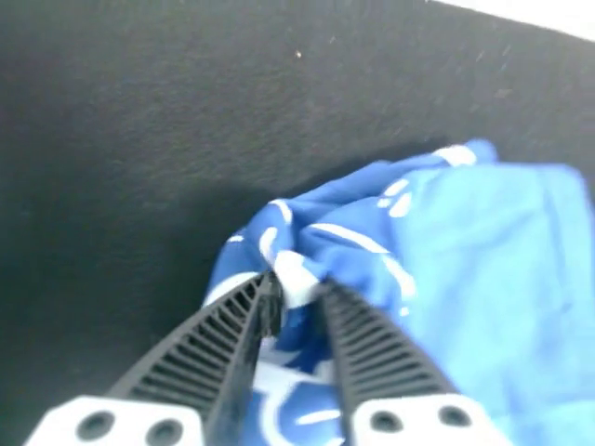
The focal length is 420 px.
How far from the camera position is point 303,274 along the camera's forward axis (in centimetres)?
12.7

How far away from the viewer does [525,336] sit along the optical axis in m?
0.15

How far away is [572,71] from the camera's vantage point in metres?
0.23

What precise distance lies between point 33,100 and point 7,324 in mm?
86

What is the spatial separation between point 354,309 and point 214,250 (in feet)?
0.24

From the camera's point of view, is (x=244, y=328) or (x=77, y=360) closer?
(x=244, y=328)

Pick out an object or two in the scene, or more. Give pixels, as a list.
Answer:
- blue shirt (466,270)

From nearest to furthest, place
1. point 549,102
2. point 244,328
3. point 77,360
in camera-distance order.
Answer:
point 244,328
point 77,360
point 549,102

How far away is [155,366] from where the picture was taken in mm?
90

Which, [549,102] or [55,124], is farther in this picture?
[549,102]

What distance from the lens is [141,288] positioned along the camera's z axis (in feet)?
0.51

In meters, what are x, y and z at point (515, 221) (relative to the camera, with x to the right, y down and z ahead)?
(0.081, -0.001, 0.165)

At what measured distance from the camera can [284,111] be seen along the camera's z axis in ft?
0.61

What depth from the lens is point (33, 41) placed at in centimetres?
17.1

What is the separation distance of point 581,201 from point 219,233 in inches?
5.80

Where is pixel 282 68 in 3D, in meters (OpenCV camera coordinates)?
(-0.012, -0.071, 0.192)

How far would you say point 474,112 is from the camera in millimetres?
208

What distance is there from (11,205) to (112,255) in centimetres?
4.0
